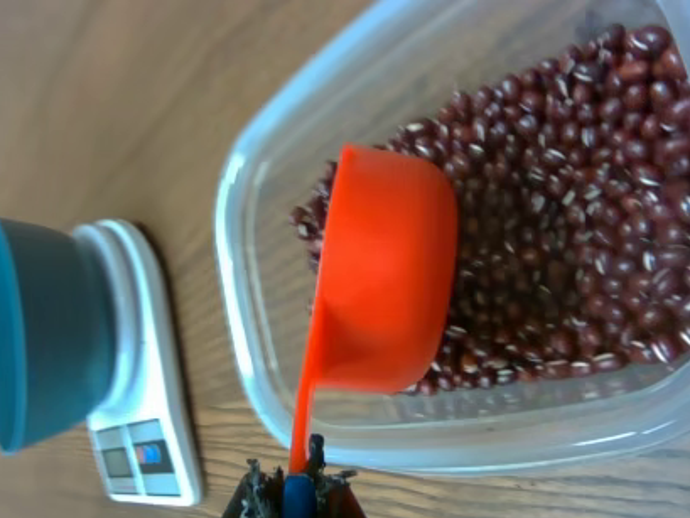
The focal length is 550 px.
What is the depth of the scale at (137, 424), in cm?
40.4
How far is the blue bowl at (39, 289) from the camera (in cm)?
36.0
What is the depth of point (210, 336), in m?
0.359
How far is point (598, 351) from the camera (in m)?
0.148
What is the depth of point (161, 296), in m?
0.384
